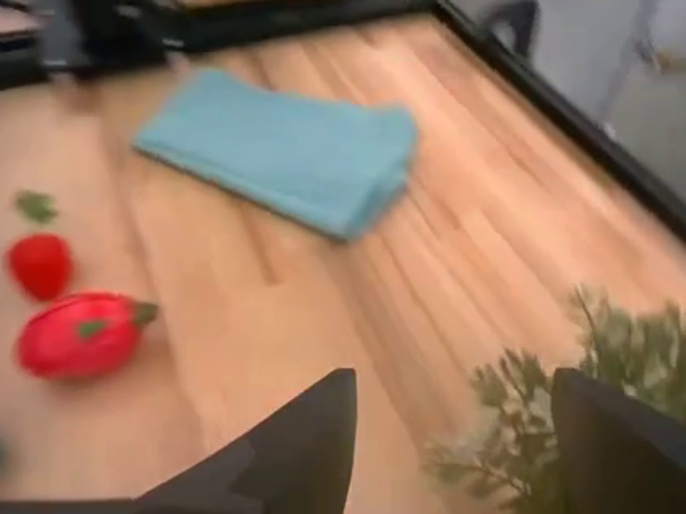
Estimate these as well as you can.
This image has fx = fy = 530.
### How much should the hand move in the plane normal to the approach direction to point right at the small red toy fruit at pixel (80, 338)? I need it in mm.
Shift 197 millimetres left and 71 millimetres down.

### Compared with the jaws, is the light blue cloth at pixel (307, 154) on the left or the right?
That's left.

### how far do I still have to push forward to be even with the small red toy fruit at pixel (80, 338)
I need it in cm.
16.9 centimetres or so.

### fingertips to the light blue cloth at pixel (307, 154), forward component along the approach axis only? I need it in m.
Around 0.368 metres to go.

